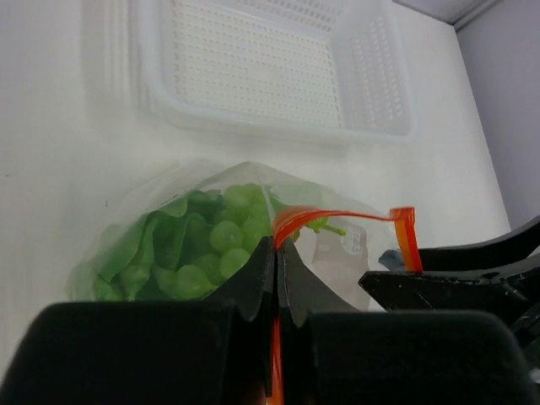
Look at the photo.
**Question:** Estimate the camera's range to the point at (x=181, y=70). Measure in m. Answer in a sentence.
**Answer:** The camera sees the point at (x=181, y=70) at a depth of 0.404 metres.

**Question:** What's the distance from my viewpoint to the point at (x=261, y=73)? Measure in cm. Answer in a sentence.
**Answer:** The camera is separated from the point at (x=261, y=73) by 46.1 centimetres.

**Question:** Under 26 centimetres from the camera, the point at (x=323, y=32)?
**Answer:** no

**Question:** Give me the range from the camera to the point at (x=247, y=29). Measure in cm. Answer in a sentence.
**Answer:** Along the camera's viewing axis, the point at (x=247, y=29) is 46.8 centimetres out.

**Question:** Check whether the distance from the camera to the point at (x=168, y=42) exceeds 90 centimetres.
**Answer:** no

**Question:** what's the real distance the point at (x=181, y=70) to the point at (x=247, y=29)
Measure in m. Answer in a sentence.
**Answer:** As the crow flies, the point at (x=181, y=70) to the point at (x=247, y=29) is 0.131 metres.

